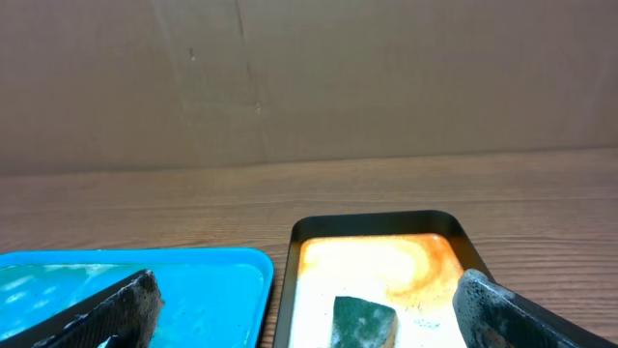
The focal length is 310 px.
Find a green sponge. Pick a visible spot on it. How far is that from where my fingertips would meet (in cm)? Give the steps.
Where the fingertips would meet: pixel (305, 288), depth ≈ 9.5 cm
Green sponge: pixel (363, 319), depth ≈ 25.7 cm
Ahead = object depth - fingertip depth = 25.7 - 9.5 = 16.2 cm
Right of the fingertips ≈ 4.7 cm
Down from the fingertips ≈ 8.6 cm
Distance = sqrt(ahead^2 + right^2 + down^2) = sqrt(16.2^2 + 4.7^2 + 8.6^2) = 18.9 cm
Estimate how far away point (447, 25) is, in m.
0.499
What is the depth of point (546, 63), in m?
0.508
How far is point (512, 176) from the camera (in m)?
0.498
